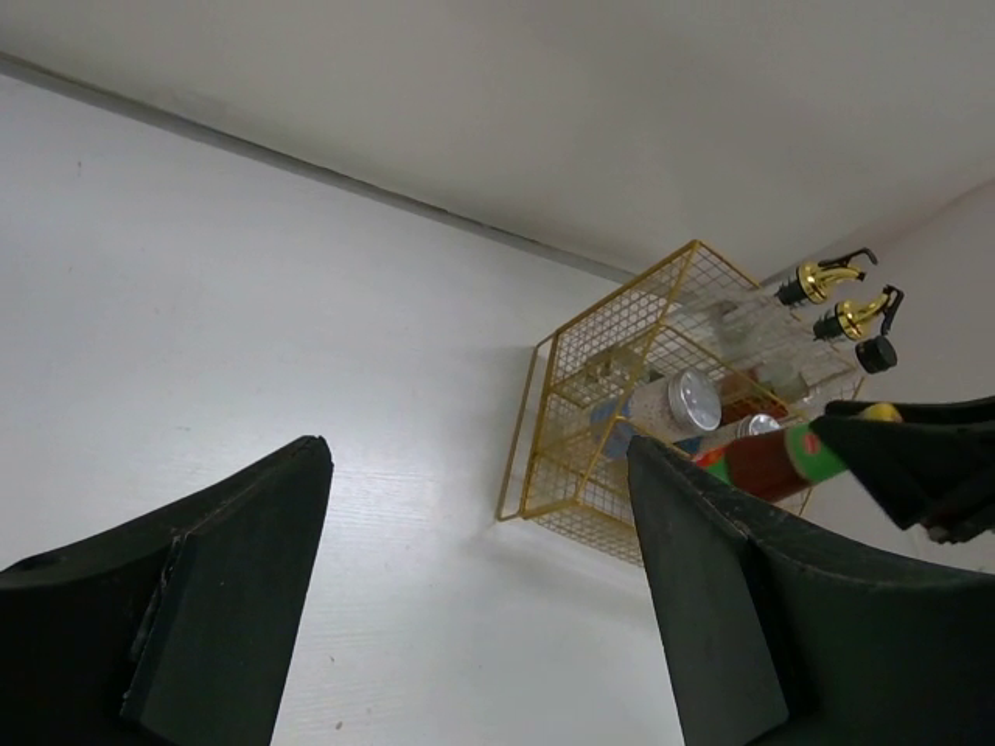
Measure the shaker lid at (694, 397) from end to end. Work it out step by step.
Real span ≈ 5.0 cm
Edges: (694, 370), (694, 425)
Apparent span = 425 − 370 = 55 px
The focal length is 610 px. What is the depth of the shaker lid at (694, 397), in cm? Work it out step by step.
Depth = focal length × real span ÷ apparent span = 610 × 5.0 ÷ 55 = 55.5 cm
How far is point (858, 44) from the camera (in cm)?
53.6
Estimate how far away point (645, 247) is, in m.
0.813
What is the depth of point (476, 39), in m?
0.503
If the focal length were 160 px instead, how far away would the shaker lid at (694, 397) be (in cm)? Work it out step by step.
Depth = focal length × real span ÷ apparent span = 160 × 5.0 ÷ 55 = 14.5 cm
